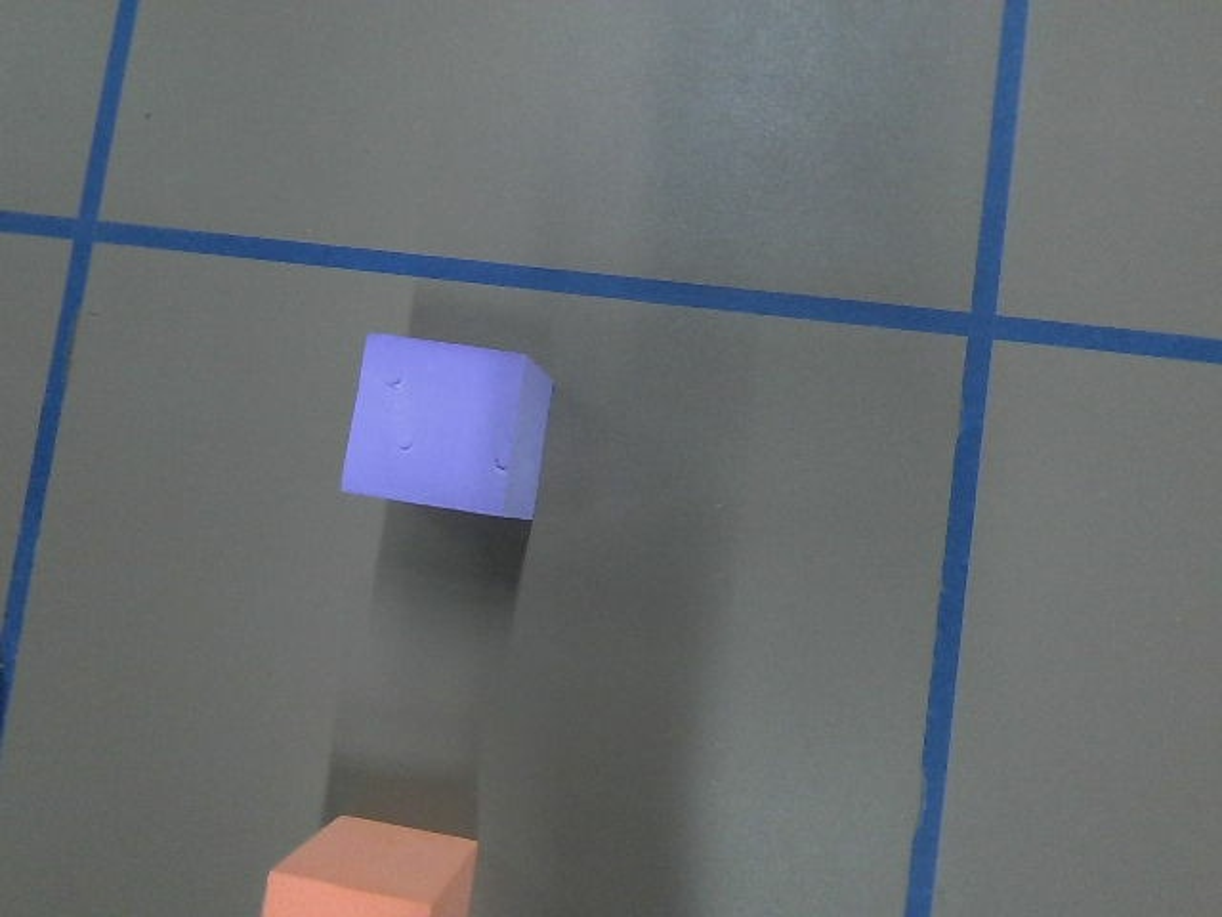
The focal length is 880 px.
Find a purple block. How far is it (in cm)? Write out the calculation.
Position in the image: (451, 415)
Opposite edges: (436, 504), (461, 346)
Size in the image = sqrt((461 - 436)**2 + (504 - 346)**2) = 160 px
Physical size ~ 5.8 cm
Distance = focal length * physical size / size in the image = 880 * 5.8 / 160 = 31.9 cm
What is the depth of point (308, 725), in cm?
37.8
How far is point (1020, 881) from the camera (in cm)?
34.3
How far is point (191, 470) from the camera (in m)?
0.39
